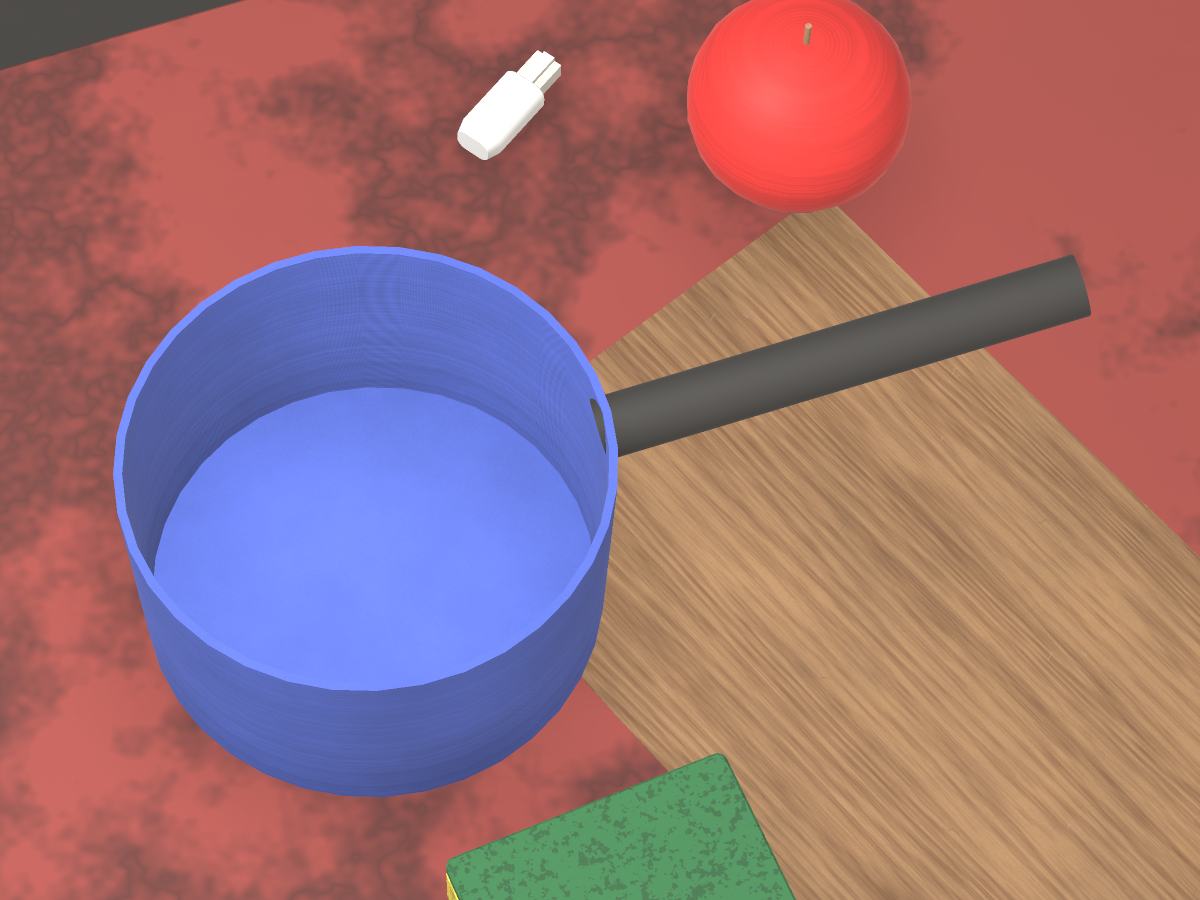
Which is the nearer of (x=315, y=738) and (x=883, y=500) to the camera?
(x=315, y=738)

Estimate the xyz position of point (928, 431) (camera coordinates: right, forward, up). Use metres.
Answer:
(0.121, 1.345, 0.007)

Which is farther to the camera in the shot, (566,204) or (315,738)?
(566,204)

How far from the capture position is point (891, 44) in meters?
1.350

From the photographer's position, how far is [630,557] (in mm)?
1317

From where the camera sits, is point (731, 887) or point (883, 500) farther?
point (883, 500)

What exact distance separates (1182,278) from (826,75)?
0.164 metres

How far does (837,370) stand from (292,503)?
215 mm

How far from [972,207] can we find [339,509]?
0.273 meters

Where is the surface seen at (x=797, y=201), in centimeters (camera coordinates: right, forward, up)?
(7.3, 135.0, 9.2)

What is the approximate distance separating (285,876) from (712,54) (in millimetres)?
342

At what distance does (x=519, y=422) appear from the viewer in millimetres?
1328

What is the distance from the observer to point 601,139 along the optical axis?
1402mm

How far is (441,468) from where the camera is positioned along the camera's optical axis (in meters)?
1.328

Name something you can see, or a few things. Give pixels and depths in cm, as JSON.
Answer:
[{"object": "plug", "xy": [508, 106], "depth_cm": 139.2}]

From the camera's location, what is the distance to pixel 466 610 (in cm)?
130.1

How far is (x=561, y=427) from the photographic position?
1.299 metres

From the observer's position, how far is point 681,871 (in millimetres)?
1229
